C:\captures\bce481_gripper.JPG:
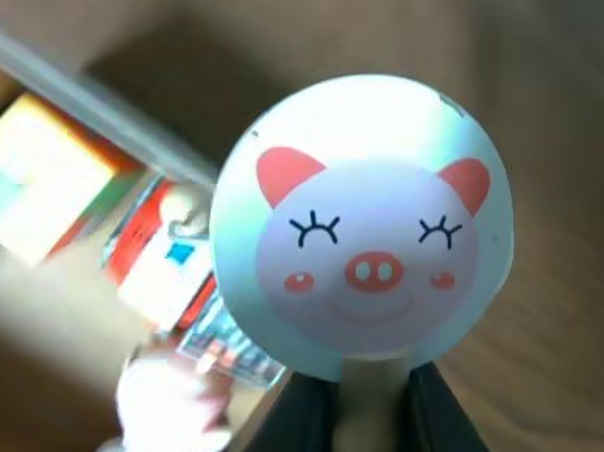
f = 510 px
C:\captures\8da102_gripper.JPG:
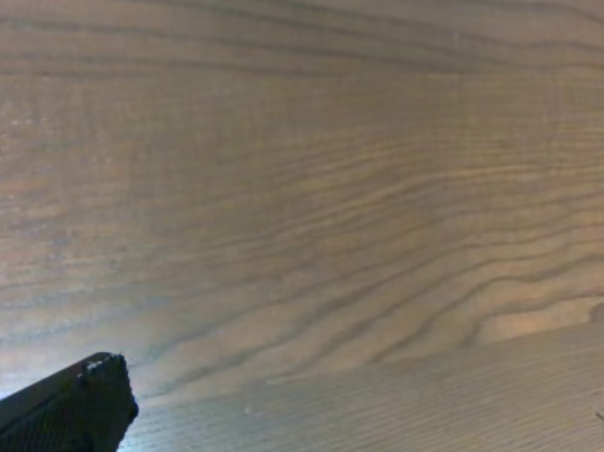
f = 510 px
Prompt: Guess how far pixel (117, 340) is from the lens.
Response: 301 mm

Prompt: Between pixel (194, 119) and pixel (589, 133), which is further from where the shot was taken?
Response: pixel (589, 133)

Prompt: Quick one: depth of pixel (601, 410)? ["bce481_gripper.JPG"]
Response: 319 mm

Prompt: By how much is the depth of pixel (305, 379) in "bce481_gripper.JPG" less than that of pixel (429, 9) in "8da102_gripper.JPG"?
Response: 249 mm

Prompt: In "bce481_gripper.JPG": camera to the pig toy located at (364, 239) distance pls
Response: 75 mm

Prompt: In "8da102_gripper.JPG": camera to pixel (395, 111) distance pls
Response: 333 mm

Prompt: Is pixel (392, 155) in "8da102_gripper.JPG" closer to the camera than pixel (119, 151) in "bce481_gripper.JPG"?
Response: no

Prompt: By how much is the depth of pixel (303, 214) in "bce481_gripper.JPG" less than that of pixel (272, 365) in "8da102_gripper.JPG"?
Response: 242 mm

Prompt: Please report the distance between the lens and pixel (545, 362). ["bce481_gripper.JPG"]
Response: 311 mm

